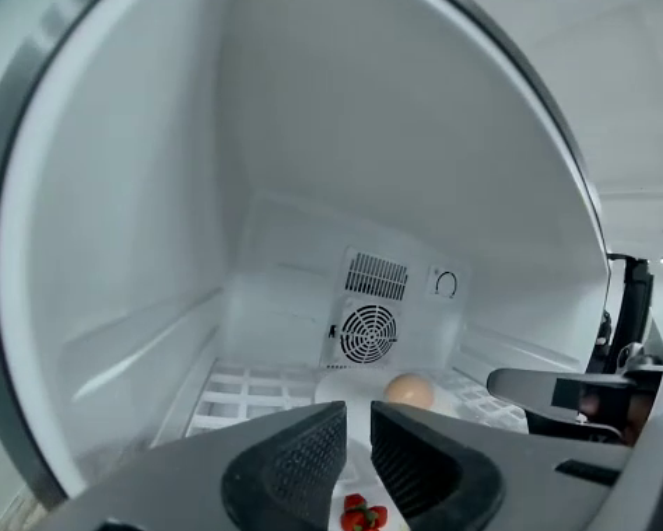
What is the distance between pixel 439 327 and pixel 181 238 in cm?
34.3

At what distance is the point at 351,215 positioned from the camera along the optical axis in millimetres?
242

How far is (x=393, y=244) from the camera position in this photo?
0.272 metres

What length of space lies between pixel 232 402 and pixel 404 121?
0.692 ft

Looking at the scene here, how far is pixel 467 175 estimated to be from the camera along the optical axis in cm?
10.4

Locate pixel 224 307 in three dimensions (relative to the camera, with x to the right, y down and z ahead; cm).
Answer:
(-11.0, 4.0, 20.5)

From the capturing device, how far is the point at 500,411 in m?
0.168

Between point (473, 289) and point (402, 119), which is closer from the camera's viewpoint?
point (402, 119)

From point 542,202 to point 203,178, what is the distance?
0.185 m

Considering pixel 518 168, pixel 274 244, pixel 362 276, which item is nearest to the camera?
pixel 518 168

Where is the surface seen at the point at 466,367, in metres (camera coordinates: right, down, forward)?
(0.217, 0.162, 0.274)

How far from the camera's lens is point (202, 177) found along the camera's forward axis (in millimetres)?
89

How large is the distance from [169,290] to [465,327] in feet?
1.236

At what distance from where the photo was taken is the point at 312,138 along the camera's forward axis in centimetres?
10.7

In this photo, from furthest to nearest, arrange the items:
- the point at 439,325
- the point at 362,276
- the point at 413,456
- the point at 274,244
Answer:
the point at 439,325
the point at 362,276
the point at 274,244
the point at 413,456

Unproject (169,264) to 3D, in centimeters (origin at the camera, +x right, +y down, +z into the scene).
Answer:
(-6.6, -0.2, 7.7)

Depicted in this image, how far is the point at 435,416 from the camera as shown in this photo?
7.3 cm

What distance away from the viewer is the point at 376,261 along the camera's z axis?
26.9 centimetres

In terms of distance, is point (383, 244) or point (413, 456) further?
point (383, 244)

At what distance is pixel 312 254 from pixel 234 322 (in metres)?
0.116

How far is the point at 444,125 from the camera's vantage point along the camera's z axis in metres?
0.077

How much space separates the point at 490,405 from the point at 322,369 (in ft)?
0.725

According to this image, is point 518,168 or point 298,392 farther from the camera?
point 298,392
